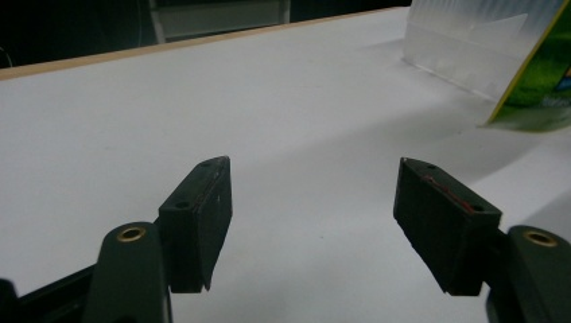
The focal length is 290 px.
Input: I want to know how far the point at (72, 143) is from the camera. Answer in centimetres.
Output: Approx. 24.5 cm
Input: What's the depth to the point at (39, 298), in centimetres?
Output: Approx. 5.7 cm
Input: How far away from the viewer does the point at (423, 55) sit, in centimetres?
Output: Approx. 37.4 cm
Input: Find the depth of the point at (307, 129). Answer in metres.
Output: Approx. 0.275 m
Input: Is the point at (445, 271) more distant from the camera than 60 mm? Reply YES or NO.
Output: YES
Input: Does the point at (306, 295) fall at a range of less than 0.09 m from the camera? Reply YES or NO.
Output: NO
